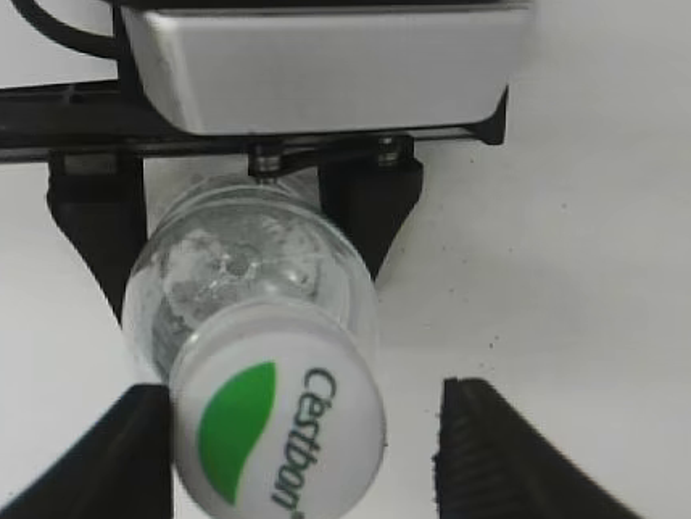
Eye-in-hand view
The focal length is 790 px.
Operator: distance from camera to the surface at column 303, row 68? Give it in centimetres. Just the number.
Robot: 13.7
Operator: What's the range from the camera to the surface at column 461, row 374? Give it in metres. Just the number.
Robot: 0.299
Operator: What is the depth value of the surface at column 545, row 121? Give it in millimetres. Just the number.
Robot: 290
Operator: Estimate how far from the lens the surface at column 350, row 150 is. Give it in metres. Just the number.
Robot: 0.222
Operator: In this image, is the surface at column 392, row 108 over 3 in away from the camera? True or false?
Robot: True.
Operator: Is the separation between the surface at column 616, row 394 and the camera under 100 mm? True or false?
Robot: False.
